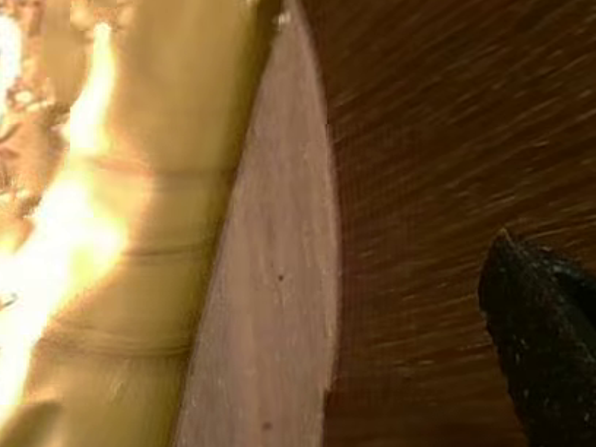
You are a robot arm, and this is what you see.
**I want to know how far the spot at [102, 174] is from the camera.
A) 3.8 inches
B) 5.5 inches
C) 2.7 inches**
B)

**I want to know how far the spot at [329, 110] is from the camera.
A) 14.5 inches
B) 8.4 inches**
B)

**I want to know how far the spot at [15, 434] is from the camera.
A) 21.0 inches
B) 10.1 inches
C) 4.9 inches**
C)

